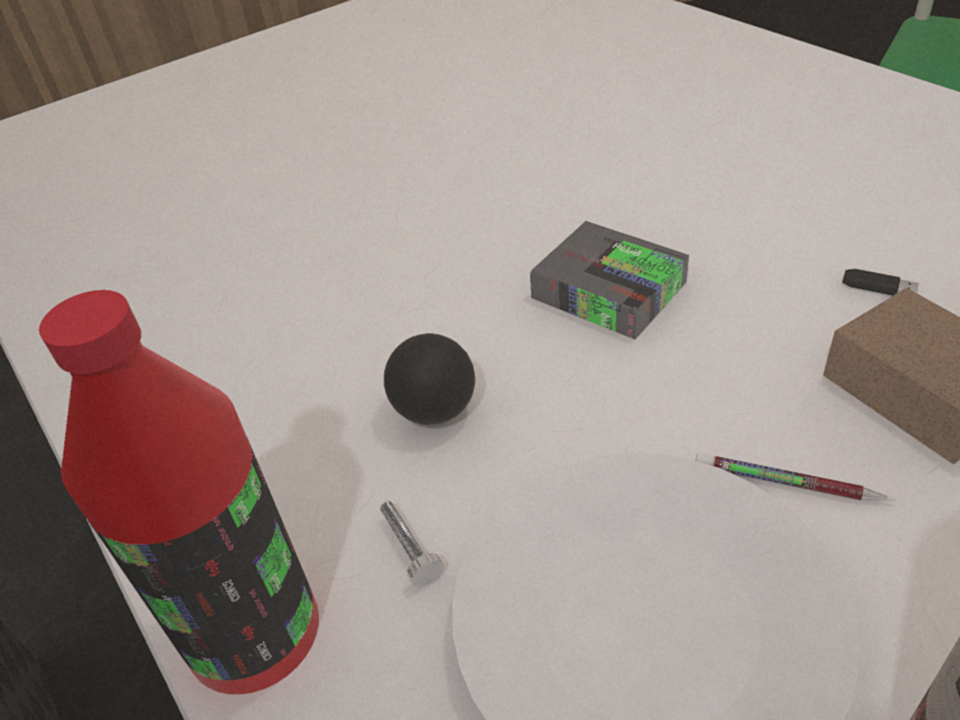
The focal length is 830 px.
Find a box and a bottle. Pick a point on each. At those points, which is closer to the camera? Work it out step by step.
Box: at (609, 278), depth ≈ 57.6 cm
Bottle: at (179, 500), depth ≈ 31.0 cm
Compare the depths: 31.0 < 57.6
Closer: bottle
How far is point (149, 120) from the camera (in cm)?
88.4
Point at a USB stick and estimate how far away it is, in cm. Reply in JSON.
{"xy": [876, 282], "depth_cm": 57.4}
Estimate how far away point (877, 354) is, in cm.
48.1
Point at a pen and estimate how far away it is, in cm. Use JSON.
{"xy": [792, 478], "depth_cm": 46.2}
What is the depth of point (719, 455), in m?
0.487
